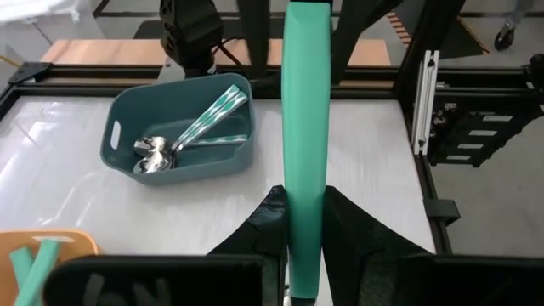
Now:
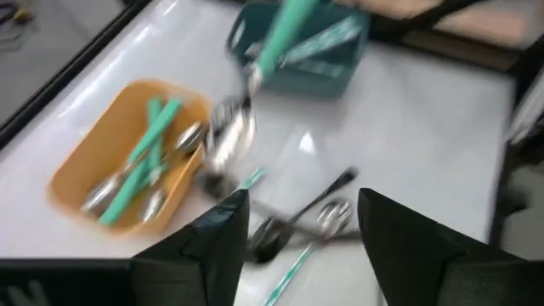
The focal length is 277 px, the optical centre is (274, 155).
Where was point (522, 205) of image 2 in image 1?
[455, 214]
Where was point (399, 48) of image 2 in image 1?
hidden
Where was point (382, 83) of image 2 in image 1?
hidden
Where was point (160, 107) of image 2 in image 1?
[31, 256]
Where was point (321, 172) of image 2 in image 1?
hidden
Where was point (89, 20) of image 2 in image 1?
out of view
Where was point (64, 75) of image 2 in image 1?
out of view
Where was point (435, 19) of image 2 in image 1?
hidden
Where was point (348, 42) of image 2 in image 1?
[239, 108]
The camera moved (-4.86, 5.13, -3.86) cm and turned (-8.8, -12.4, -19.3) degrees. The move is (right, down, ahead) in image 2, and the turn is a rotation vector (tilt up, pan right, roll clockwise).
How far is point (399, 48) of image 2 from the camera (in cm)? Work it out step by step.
Same point in image 1: hidden, so can't triangulate
Estimated depth ≈ 50.0 cm
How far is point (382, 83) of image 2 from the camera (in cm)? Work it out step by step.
Same point in image 1: hidden, so can't triangulate
Estimated depth ≈ 46.7 cm
